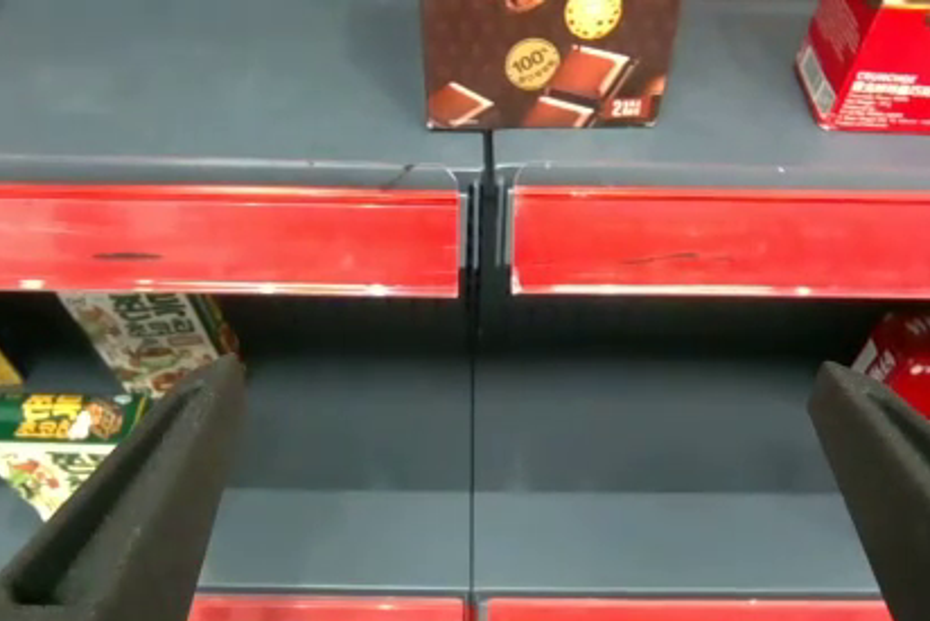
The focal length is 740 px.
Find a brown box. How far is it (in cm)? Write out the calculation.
Position in the image: (536, 64)
Edge pixels: (425, 64), (669, 64)
Size in the image = 669 - 425 = 244 px
Real size: about 9.2 cm
Distance = focal length * real size / size in the image = 740 * 9.2 / 244 = 27.9 cm
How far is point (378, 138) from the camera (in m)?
0.287
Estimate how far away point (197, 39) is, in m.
0.326
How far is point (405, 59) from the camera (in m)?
0.322
